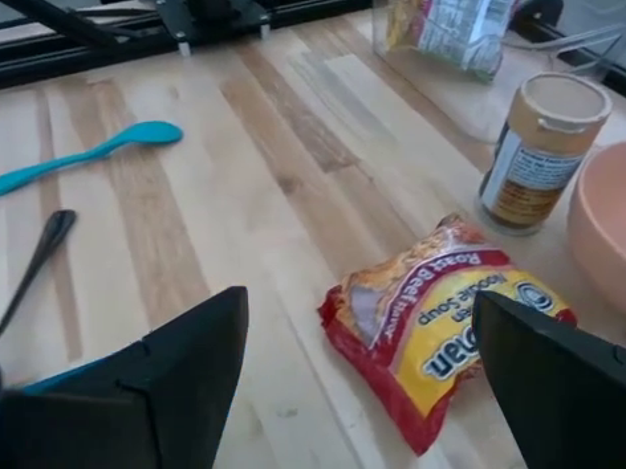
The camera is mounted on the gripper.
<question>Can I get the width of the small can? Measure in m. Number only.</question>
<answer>0.055</answer>
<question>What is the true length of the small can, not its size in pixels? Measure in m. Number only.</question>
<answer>0.121</answer>
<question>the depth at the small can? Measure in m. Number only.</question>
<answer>0.284</answer>
